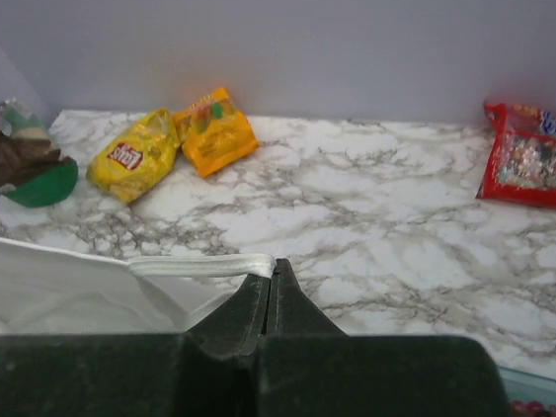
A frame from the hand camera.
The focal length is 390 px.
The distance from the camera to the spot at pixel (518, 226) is 60.0 cm.
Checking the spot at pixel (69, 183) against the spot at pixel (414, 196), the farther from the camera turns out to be the spot at pixel (69, 183).
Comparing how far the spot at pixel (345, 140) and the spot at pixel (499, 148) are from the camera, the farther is the spot at pixel (345, 140).
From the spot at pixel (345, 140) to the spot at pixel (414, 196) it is 18.0 cm.
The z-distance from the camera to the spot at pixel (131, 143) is 77.3 cm.
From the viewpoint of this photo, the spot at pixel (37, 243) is 72.6 cm away.
